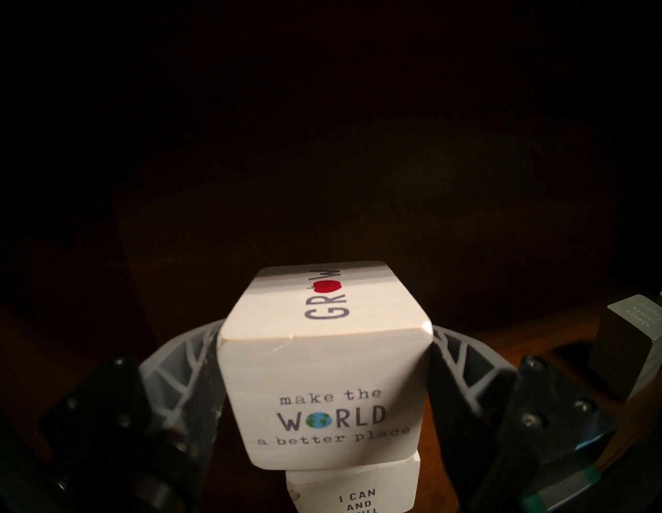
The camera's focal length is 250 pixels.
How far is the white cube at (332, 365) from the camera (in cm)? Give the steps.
Physical span ≈ 7.3 cm
Endpoints: (225, 387), (429, 347)
Span in pixels = √((429 − 225)² + (387 − 347)²) = 208 px
Depth = focal length × physical span ÷ span in pixels = 250 × 7.3 ÷ 208 = 8.8 cm
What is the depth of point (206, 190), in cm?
30.1
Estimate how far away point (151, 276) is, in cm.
32.9
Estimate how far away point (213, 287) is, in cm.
33.8
